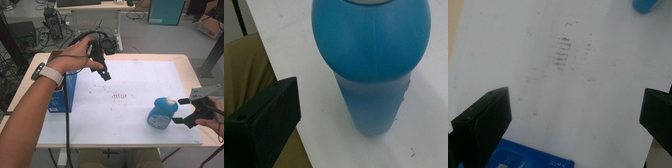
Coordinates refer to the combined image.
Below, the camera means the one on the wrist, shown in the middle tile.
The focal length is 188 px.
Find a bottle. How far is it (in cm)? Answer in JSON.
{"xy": [372, 44], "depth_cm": 6.9}
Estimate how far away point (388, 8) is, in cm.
6.6
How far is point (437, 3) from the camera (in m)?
0.29
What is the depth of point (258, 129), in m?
0.06
